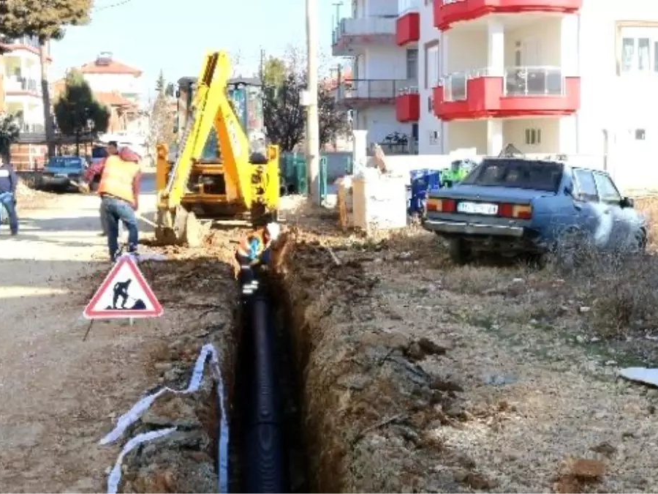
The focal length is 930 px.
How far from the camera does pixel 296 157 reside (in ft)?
107

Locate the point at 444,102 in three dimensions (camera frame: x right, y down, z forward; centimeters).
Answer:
(370, -462, 2955)

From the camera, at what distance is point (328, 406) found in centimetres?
750

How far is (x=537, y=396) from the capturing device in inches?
259

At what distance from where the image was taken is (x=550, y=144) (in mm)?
28379

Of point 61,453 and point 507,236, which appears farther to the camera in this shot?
point 507,236

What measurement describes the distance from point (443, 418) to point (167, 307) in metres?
4.96

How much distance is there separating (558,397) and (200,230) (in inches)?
404

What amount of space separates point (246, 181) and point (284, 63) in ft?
135

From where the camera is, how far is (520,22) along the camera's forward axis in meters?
28.8

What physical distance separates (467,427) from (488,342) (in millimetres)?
2396

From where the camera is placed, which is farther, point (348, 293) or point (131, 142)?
point (131, 142)

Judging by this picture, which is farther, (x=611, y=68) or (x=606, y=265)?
(x=611, y=68)

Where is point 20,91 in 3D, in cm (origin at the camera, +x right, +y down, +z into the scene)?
(-2116, -1062, 6420)

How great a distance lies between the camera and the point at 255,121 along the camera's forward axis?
762 inches

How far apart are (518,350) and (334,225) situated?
38.0 feet

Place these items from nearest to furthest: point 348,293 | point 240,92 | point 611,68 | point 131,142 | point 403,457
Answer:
1. point 403,457
2. point 348,293
3. point 131,142
4. point 240,92
5. point 611,68

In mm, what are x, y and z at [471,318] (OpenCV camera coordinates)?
(1438, 721, 9302)

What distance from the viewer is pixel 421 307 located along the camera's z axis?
9.94 m

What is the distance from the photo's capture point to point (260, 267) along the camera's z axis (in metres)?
14.5

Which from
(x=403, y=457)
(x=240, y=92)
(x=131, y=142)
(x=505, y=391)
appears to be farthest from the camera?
(x=240, y=92)

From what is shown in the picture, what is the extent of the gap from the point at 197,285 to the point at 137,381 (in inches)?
179

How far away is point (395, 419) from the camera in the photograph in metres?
6.14
